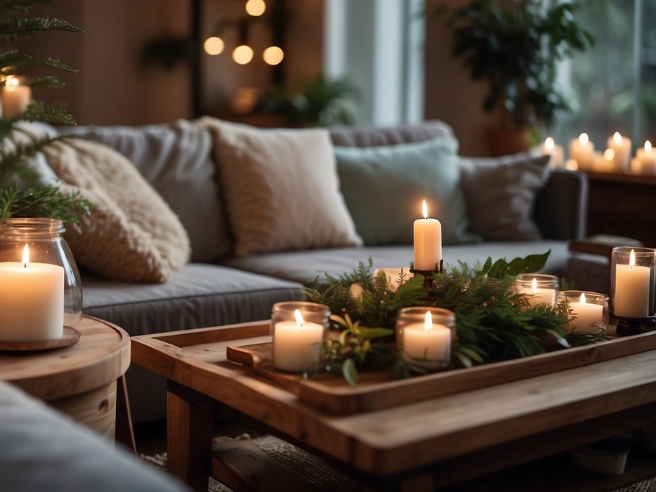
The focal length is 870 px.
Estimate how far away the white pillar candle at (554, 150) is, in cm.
408.6
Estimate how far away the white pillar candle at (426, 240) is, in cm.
161.4
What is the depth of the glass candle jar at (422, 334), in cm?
140.3
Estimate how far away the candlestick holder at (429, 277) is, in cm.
161.9
